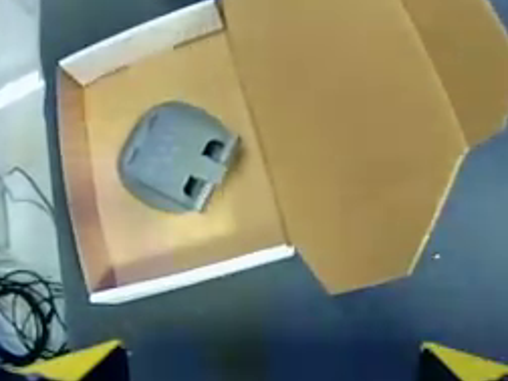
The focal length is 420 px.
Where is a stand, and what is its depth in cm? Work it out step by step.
Position in the image: (180, 156)
Edge pixels: (144, 203), (206, 111)
Size in pixels = √((206 - 144)² + (203 - 111)²) = 111 px
Physical size ≈ 8.5 cm
Distance from the camera = focal length · physical size / size in pixels = 420 · 8.5 / 111 = 32.2 cm
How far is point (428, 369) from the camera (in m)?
0.094
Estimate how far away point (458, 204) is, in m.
0.290
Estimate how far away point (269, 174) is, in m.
0.292
